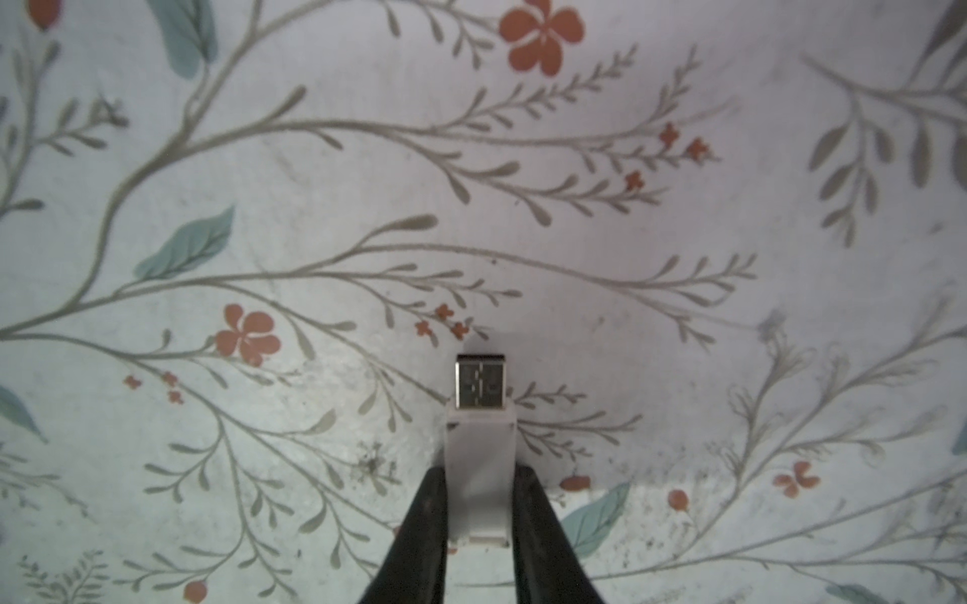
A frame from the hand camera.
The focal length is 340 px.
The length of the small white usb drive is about 5.1 centimeters.
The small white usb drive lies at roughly 8.3 centimeters from the camera.
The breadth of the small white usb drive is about 1.8 centimeters.
